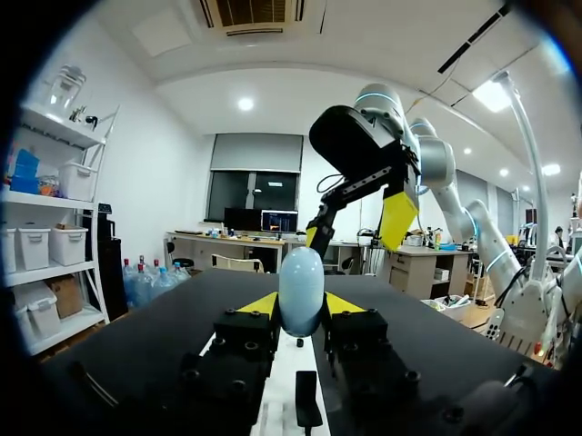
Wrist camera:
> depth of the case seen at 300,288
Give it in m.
Around 0.110 m
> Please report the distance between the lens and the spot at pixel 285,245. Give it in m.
Around 2.690 m
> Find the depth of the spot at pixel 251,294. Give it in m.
Around 0.475 m
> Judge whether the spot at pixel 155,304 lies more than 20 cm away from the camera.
Yes
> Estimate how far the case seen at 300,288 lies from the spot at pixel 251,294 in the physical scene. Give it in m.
Around 0.417 m
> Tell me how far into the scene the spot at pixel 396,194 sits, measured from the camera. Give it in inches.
Around 5.0 in
